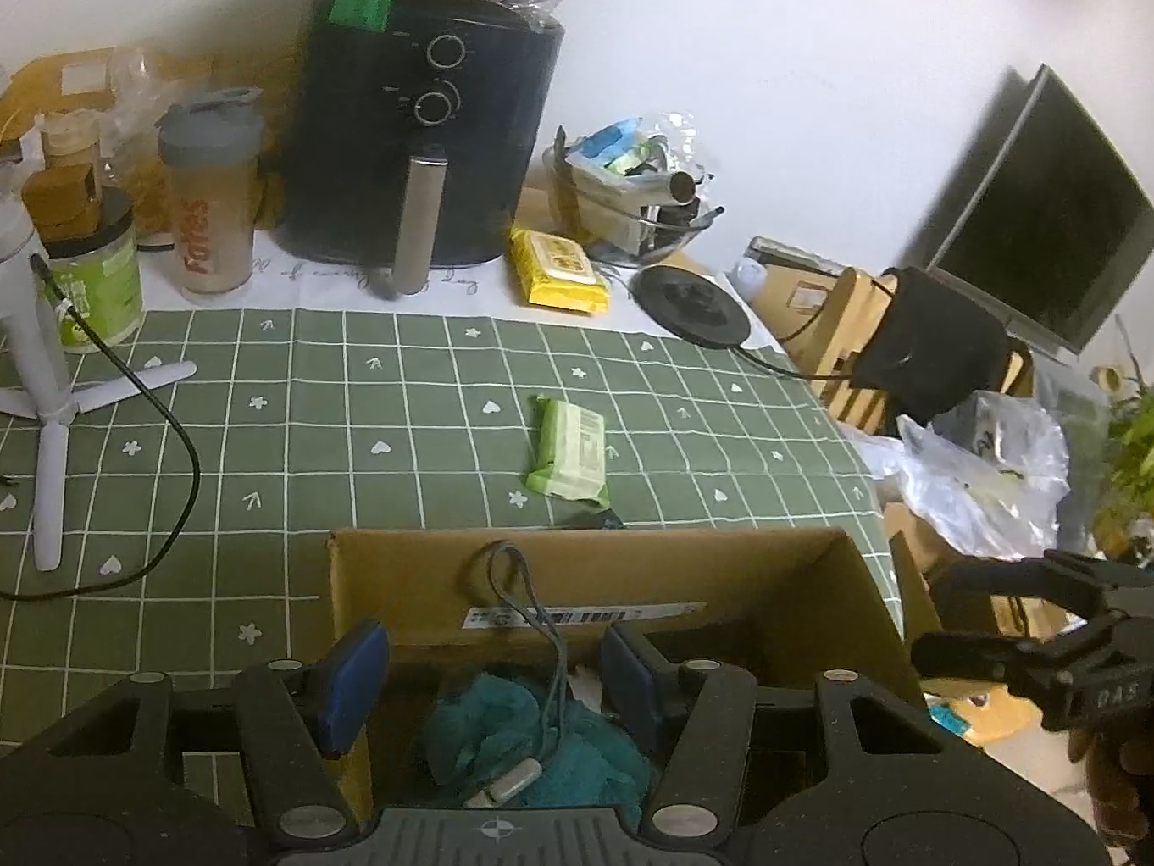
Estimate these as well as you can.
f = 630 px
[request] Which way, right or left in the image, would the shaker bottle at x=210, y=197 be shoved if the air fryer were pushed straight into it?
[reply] left
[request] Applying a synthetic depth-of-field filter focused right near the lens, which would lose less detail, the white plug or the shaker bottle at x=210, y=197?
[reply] the white plug
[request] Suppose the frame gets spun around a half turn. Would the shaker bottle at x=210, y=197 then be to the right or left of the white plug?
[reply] right
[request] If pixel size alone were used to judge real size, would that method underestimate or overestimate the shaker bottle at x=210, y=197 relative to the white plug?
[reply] underestimate
